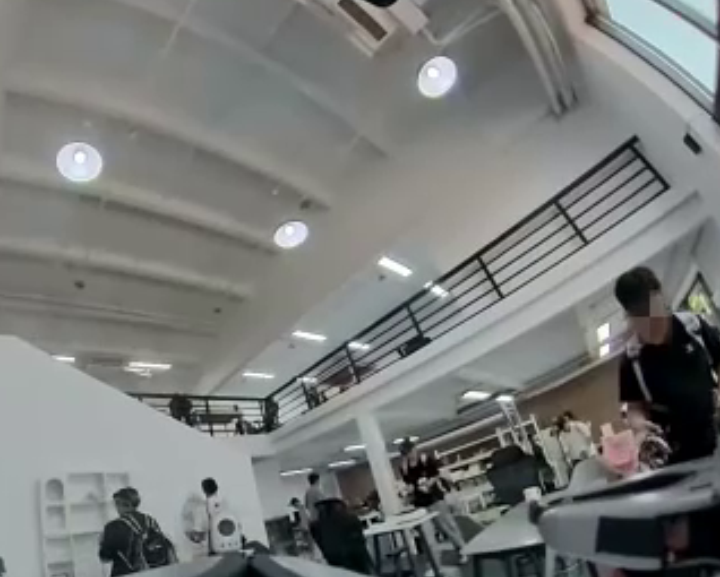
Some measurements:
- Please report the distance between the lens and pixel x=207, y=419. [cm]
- Approximately 705.4 cm.
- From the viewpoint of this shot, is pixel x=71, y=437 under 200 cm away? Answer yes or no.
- No.
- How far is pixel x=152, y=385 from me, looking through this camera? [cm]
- 961.2 cm or so.
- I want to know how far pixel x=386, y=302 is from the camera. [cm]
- Maybe 1047.3 cm.
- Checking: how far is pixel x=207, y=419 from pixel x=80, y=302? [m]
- Straight line: 4.499 m.
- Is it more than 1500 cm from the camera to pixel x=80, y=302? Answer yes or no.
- No.
